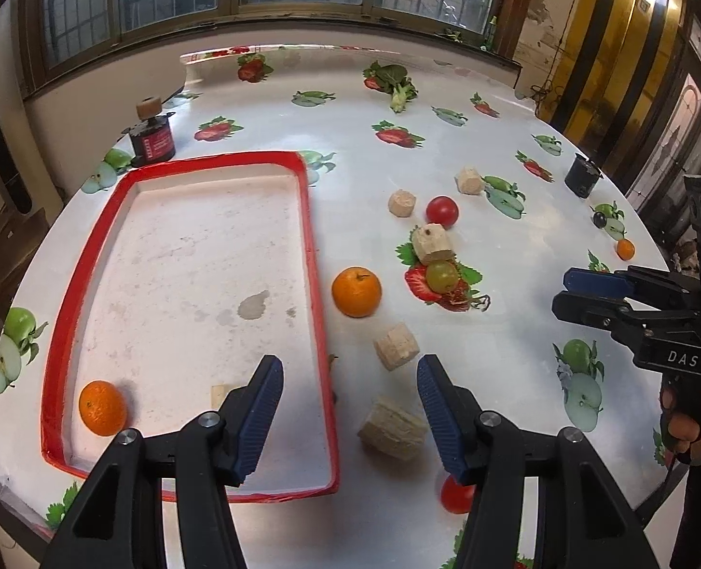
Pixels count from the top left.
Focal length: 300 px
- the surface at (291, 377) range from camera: 18.3 cm
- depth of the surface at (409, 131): 41.6 cm
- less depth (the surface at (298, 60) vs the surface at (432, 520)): The surface at (432, 520)
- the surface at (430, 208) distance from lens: 27.5 cm
